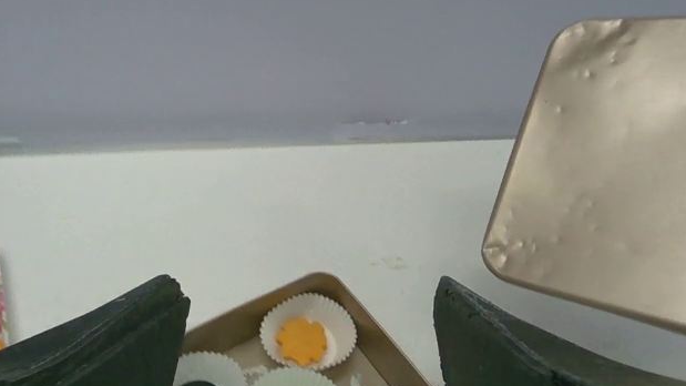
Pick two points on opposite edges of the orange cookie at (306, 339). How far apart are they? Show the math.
Real size: about 4.0 cm
Edge pixels: (280, 348), (324, 333)
Apparent size = sqrt((324 - 280)^2 + (348 - 333)^2) = 46 px
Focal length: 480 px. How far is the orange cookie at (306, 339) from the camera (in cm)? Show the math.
Distance = focal length * real size / apparent size = 480 * 4.0 / 46 = 41.7 cm
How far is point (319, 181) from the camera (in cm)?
58.4
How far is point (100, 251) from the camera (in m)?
0.477
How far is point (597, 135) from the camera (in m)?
0.290
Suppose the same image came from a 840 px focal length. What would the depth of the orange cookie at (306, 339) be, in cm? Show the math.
Distance = focal length * real size / apparent size = 840 * 4.0 / 46 = 73.0 cm
